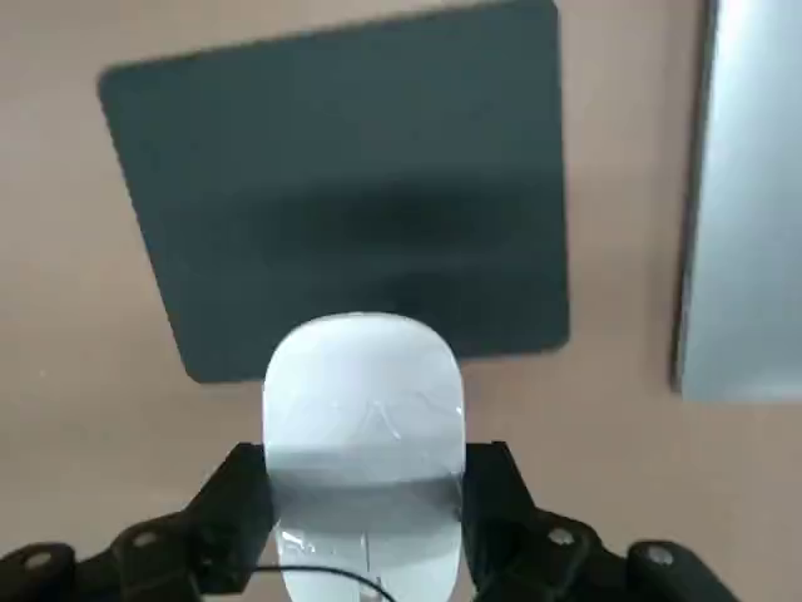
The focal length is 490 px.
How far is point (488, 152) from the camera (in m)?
0.22
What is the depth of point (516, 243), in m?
0.23
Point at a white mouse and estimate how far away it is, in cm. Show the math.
Position in the image: (364, 419)
Edge pixels: (266, 457), (464, 457)
Size in pixels = 464 - 266 = 198 px
True size ≈ 5.3 cm
Depth = focal length × true size / size in pixels = 490 × 5.3 / 198 = 13.1 cm
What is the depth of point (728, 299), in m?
0.23
